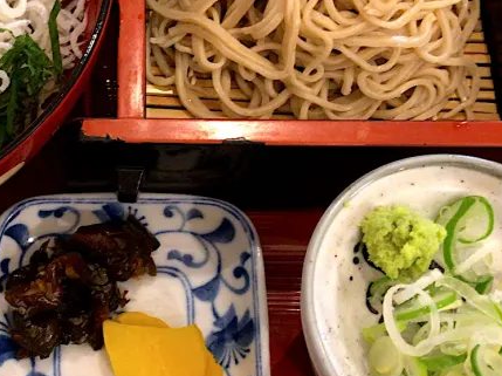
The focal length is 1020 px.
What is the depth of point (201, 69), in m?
0.384
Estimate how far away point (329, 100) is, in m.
0.386
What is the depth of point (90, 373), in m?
0.339
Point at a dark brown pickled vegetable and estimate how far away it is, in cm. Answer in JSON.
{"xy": [76, 285], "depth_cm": 34.2}
